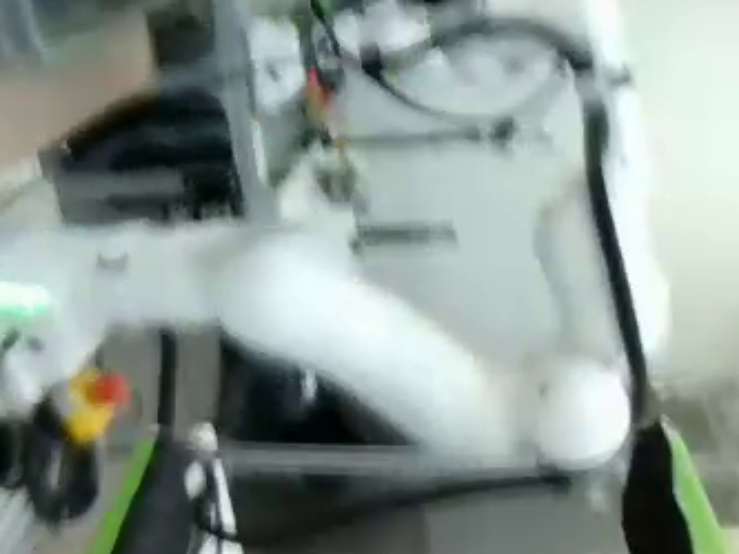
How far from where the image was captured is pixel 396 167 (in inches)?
153.24

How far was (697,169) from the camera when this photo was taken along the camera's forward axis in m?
3.669

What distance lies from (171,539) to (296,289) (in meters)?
0.628

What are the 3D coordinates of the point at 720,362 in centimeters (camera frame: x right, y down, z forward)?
(190.0, 47.6, 407.3)

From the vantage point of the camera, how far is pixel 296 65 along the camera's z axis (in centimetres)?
195.0

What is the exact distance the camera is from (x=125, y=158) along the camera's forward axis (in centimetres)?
222.9

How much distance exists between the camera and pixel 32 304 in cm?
82.5

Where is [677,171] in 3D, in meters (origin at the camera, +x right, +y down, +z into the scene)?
(1.503, -0.502, 3.699)

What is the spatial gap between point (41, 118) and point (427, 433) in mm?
496

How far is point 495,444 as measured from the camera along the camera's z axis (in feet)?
2.615

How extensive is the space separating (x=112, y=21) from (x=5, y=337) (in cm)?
36.5

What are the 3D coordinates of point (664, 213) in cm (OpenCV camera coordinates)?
(146.5, -30.4, 380.3)

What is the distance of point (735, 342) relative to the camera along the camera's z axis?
4.002 m

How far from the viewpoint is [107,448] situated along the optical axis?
3.720 ft

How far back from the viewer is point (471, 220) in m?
3.951
